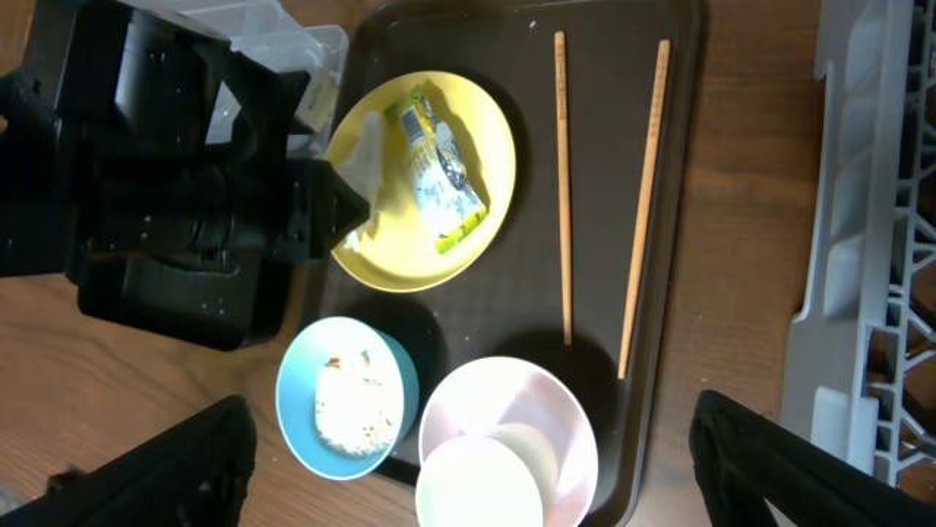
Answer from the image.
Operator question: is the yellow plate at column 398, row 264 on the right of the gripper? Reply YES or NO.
NO

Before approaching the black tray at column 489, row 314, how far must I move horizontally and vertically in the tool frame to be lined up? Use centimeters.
1.8 cm right / 11.7 cm down

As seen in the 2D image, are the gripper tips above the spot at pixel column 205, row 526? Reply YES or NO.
YES

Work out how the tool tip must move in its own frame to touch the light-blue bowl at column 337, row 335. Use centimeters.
10.7 cm left / 15.0 cm down / 26.2 cm forward

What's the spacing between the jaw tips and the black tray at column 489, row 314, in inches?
10.7 in

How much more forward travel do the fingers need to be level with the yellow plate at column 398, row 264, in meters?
0.292 m

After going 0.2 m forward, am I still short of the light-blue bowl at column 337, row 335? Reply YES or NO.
YES

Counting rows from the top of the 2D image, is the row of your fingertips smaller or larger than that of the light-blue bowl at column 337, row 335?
larger

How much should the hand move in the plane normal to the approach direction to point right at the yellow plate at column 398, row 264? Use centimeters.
5.7 cm left / 9.8 cm down

